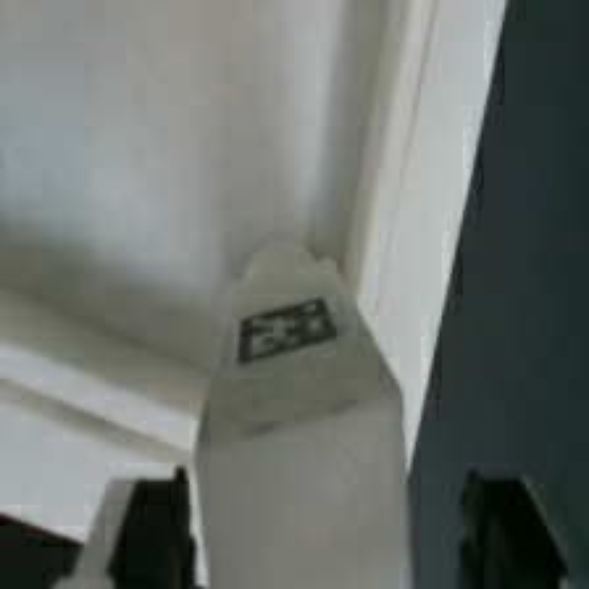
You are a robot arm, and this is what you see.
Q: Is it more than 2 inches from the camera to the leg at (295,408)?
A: yep
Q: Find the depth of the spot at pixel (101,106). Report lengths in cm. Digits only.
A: 13.7
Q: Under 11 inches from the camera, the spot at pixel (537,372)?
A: yep
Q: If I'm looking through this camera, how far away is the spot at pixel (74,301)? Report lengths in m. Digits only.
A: 0.143
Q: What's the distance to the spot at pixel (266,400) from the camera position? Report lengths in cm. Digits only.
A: 6.5
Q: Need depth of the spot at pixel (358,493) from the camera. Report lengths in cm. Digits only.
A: 6.2
